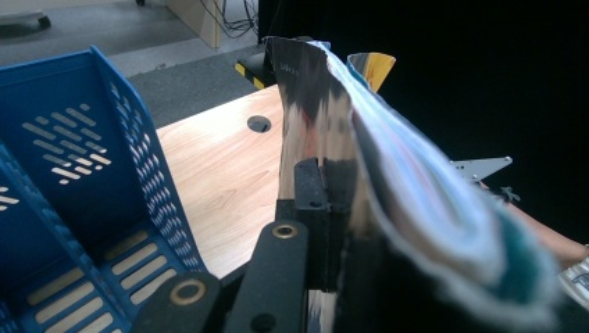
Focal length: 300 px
Query: what is distance between pixel (95, 125) and pixel (78, 71)
(Unit: meters) No need to be exact.
Result: 0.06 meters
Query: what is distance between pixel (168, 226) and pixel (36, 71)
(Unit: meters) No need to be exact.
Result: 0.19 meters
Query: what is distance between pixel (229, 208) and pixel (18, 229)
(Unit: meters) No need to be exact.
Result: 0.25 meters
Query: Could you estimate how far pixel (168, 226) is from the camera in meters? No need to be exact.
Result: 0.35 meters
Query: Does the gap between the lens and pixel (229, 208) exceed 0.7 meters?
Result: No
